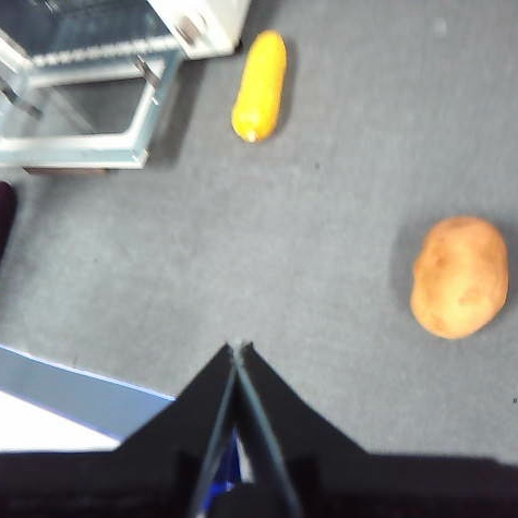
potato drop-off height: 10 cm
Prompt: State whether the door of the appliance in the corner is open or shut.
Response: It is open

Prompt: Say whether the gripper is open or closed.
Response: The gripper looks closed, with its dark fingers meeting at the tip.

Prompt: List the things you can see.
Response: I can see a potato, a long yellow vegetable-like object, a toaster-oven-like appliance with a glass door, a white and blue object, part of a dark object at the left edge and the black gripper on a grey surface.

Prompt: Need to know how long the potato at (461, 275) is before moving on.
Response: That's around 9.0 cm.

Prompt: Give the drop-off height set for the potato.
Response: The potato drop-off height is 10 cm.

